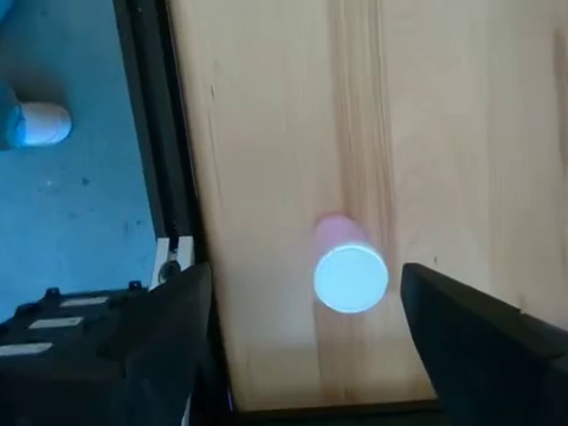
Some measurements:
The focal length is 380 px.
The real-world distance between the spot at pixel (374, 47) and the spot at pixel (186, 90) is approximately 94 mm.
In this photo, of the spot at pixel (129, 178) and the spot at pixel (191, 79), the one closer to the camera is the spot at pixel (191, 79).
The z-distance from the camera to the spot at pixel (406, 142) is 187 mm.
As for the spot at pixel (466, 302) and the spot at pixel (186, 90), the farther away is the spot at pixel (186, 90).
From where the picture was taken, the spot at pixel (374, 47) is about 179 mm away.
